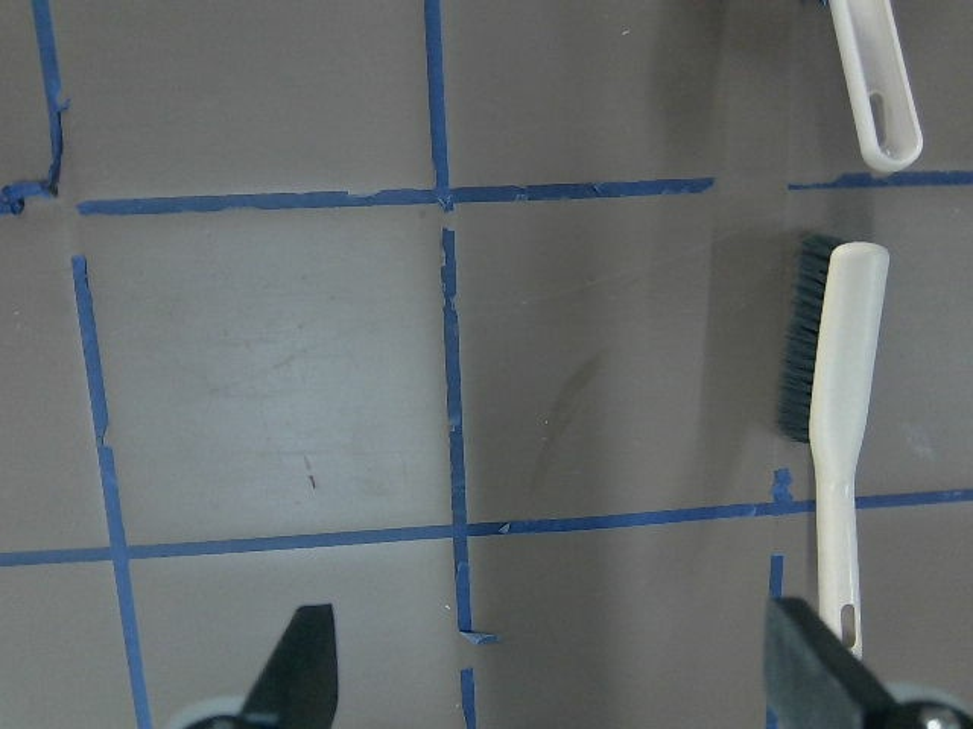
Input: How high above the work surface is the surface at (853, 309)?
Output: About 2.2 inches
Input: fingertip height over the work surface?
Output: About 13.3 inches
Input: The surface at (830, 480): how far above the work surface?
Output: About 2.3 inches
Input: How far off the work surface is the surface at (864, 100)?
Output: About 3.2 inches
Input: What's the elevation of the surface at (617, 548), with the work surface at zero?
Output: About 0.0 inches
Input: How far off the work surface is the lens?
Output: About 19.0 inches
